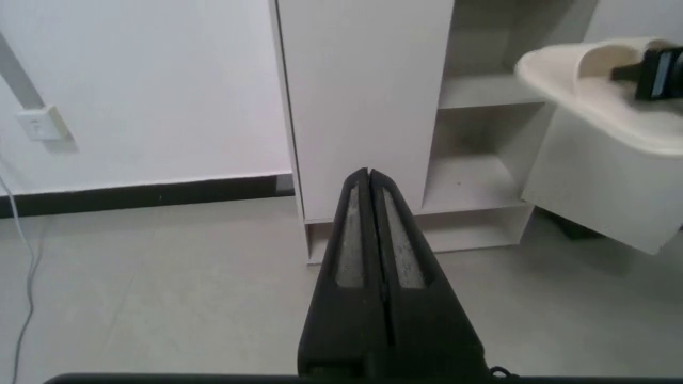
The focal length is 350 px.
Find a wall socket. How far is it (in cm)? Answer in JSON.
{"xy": [41, 122], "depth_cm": 68.8}
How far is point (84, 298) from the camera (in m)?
0.68
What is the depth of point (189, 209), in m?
0.84
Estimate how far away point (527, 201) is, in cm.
65.5
